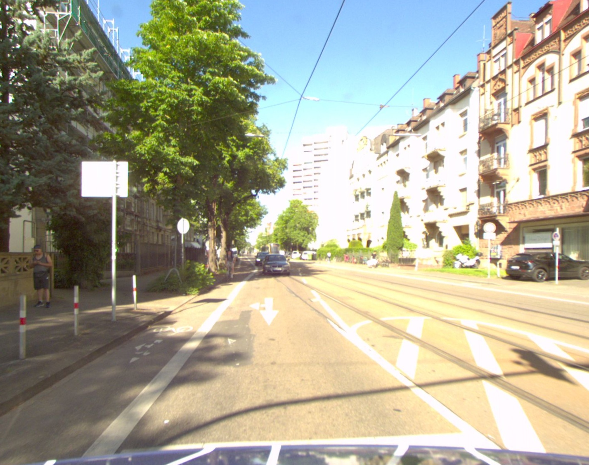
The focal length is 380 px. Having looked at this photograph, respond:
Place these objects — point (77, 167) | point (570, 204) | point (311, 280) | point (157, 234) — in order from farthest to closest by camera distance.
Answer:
point (157, 234) > point (570, 204) > point (311, 280) > point (77, 167)

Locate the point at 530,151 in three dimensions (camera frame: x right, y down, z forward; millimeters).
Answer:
(16349, -5551, 27536)

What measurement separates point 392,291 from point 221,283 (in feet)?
31.1

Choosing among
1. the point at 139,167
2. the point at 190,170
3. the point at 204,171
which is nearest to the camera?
the point at 139,167

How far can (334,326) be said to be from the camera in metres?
8.28

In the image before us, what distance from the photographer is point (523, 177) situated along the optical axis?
28.0m

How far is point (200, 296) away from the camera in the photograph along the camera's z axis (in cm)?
1466

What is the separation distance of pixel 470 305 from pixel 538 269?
10.6 m

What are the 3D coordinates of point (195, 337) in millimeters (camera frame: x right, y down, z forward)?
(-2080, 2190, 7608)

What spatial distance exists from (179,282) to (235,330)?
7190 mm

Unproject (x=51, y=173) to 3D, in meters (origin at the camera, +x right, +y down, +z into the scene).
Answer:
(-6.35, -1.52, 9.60)

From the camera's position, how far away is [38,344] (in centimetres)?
634

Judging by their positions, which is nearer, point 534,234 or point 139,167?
point 139,167

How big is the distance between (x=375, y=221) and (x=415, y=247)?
19.2 metres

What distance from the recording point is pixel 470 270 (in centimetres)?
2622

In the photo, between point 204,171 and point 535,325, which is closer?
point 535,325

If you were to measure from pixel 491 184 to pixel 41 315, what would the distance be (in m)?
32.0

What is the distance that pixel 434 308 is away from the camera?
36.3ft

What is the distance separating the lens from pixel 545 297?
15.0 metres

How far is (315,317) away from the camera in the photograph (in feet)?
31.3

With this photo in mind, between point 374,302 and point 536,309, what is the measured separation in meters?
4.60

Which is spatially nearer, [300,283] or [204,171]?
[204,171]

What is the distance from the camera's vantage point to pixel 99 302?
11660mm
